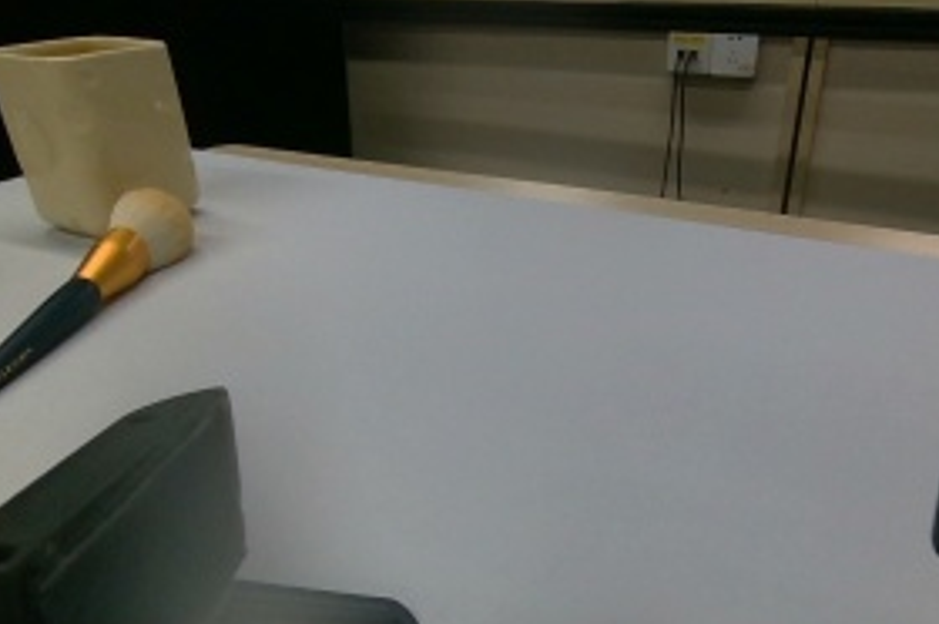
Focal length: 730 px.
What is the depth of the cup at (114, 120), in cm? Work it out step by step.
Physical size: about 9.9 cm
Edge pixels: (15, 151), (179, 100)
Apparent size = sqrt((179 - 15)^2 + (151 - 100)^2) = 172 px
Depth = focal length * physical size / apparent size = 730 * 9.9 / 172 = 42.0 cm
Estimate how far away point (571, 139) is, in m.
1.637
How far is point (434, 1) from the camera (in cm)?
146.5
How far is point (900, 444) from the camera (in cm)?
25.9
